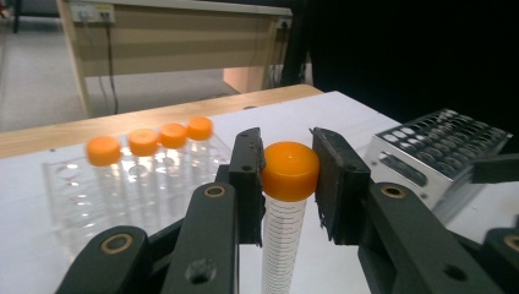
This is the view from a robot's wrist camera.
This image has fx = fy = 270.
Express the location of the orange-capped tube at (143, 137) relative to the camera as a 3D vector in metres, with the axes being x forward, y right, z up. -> (0.188, -0.082, 0.007)
